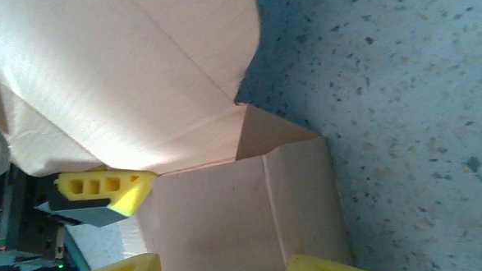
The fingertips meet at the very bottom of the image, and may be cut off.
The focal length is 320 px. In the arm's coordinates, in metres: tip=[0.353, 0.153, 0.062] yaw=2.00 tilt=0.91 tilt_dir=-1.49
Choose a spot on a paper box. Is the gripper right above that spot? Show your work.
Paper box: at (225, 224)
Going straight down, the gripper lands at: (228, 267)
Gap right in the image ≈ -0.002 m
Gap up in the image ≈ 0.012 m
Image right, in the arm's axes = (cos(yaw), sin(yaw)) = (cos(2.00), sin(2.00)) = (-0.416, 0.909)
Image up, in the arm's axes = (-sin(yaw), cos(yaw)) = (-0.909, -0.416)
Move = gap right · image right + gap up · image up = -0.002 · (-0.416, 0.909) + 0.012 · (-0.909, -0.416) = (-0.010, -0.007) m
New position = tip + move = (0.353, 0.153) + (-0.010, -0.007) = (0.343, 0.146) m
Length of the move = √((-0.010)² + (-0.007)²) = 0.012 m
Lined up (within 0.02 m)? 0.012 < 0.02, so yes
